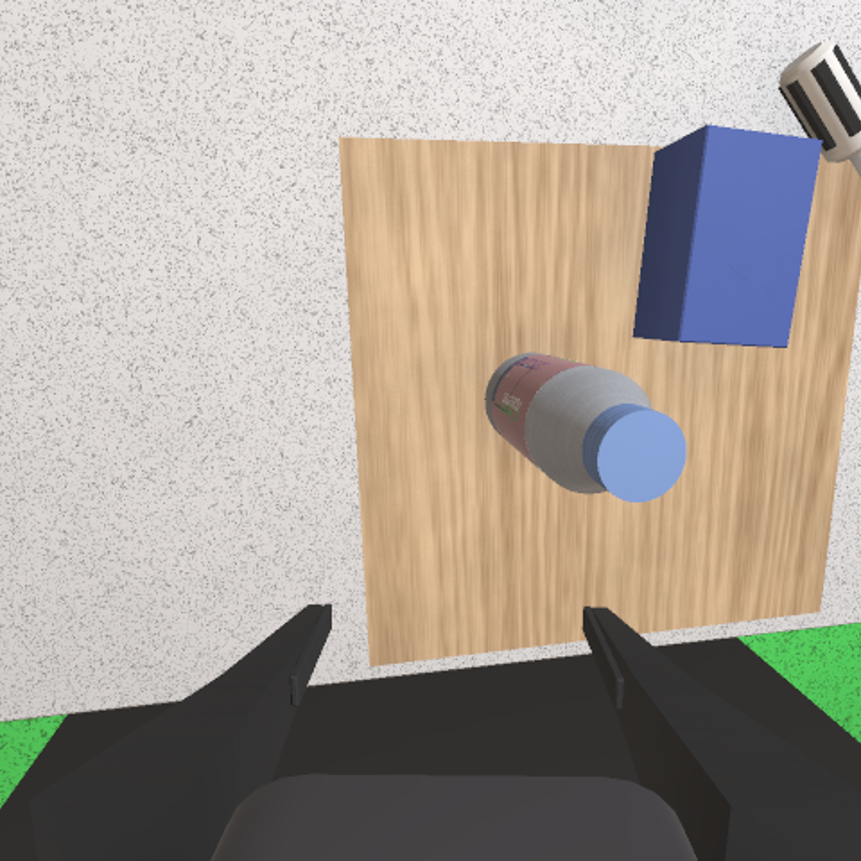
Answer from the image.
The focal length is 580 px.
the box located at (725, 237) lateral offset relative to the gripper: right by 5 in
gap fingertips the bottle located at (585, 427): 3 in
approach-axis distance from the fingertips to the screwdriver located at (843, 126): 6 in
